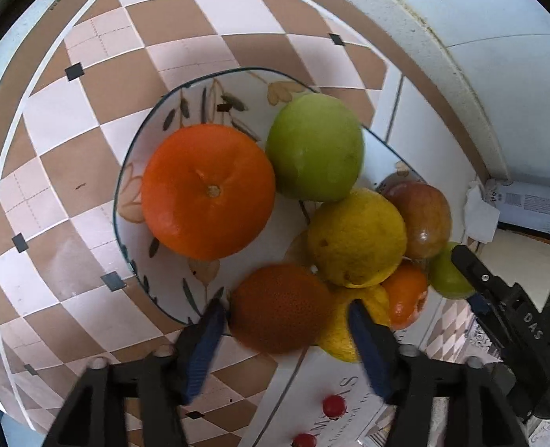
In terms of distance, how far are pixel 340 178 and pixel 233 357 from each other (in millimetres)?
155

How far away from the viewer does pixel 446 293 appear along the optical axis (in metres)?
0.162

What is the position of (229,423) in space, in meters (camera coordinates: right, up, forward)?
(-0.048, -0.199, 0.178)

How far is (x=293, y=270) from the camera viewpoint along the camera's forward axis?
0.102 meters

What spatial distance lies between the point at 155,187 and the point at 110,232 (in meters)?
0.068

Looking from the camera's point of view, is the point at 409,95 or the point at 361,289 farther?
the point at 409,95

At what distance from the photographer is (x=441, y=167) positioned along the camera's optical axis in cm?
23.8

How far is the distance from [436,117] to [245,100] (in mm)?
240

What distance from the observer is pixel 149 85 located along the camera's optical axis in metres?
0.119

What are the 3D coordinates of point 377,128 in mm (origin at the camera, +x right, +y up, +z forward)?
(90, 86, 189)

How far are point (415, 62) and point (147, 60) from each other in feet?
0.886

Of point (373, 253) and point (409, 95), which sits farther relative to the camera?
point (409, 95)

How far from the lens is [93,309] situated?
0.123 meters

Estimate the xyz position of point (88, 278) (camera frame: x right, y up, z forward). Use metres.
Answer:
(-0.123, -0.033, 0.121)

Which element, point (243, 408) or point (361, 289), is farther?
point (243, 408)

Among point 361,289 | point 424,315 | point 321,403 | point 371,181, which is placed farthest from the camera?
point 424,315

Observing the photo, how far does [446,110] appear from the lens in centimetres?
23.2

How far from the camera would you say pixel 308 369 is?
7.98 inches

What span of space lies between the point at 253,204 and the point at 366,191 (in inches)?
2.76

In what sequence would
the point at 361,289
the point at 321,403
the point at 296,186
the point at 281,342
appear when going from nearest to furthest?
1. the point at 281,342
2. the point at 296,186
3. the point at 361,289
4. the point at 321,403

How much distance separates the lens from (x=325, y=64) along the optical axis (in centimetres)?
16.1

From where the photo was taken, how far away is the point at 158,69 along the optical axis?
11.9 cm
